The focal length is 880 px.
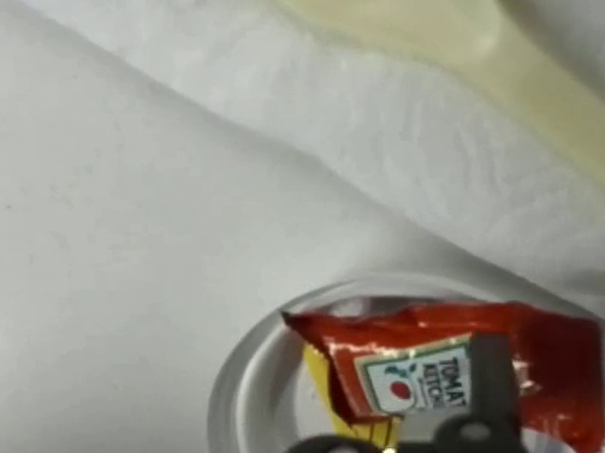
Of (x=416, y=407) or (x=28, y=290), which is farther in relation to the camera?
(x=28, y=290)

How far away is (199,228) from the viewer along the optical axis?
203 millimetres

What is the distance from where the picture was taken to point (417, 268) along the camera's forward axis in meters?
0.192

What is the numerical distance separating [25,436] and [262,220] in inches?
3.73

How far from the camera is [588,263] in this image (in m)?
0.170

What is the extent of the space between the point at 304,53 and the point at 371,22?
14 mm

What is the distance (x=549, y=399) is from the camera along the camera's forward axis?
0.171 metres

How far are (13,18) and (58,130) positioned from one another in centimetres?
2.4

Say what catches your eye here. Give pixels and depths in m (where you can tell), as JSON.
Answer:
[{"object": "yellow condiment packet", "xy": [371, 430]}, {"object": "small white plate", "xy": [230, 417], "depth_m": 0.215}, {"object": "pale spoon", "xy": [549, 97], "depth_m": 0.161}]

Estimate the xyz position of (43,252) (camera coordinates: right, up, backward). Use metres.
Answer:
(-0.058, -0.007, -0.217)

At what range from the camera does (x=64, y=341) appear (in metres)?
0.226

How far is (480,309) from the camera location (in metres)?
0.173

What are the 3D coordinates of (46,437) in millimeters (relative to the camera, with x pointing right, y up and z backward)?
(-65, -55, -240)

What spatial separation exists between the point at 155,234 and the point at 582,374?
0.099 meters

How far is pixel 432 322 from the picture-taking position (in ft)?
0.571

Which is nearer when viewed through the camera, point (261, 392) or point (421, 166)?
point (421, 166)

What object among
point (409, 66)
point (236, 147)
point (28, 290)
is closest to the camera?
point (409, 66)

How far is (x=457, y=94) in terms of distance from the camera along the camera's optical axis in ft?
0.544
